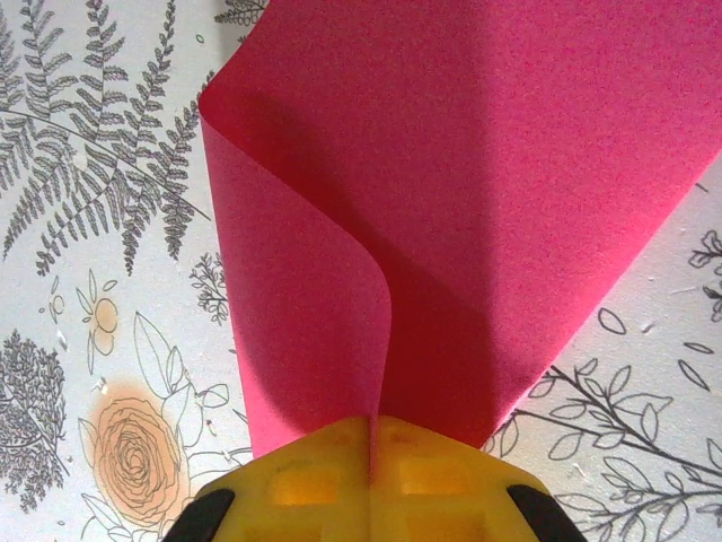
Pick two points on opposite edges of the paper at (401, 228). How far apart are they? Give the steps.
True size ≈ 9.3 cm
Edges: (218, 228), (658, 228)
Apparent size = 658 - 218 = 440 px
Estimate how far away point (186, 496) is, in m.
0.121
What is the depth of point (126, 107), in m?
0.126
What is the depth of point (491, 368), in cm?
8.1
